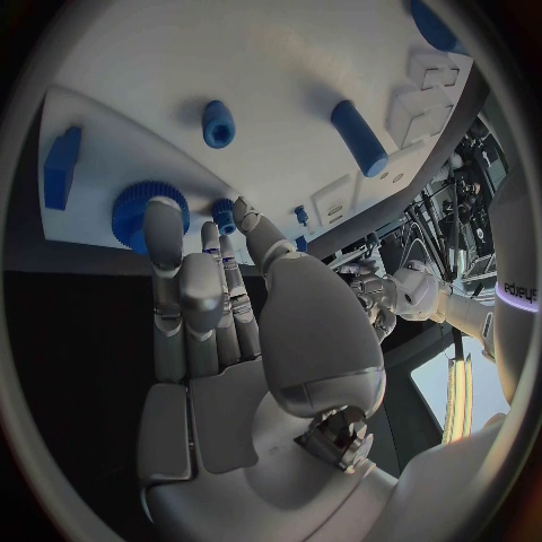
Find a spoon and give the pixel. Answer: No spoon in view
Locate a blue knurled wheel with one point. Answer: <133, 211>
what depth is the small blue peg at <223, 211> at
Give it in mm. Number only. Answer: 119
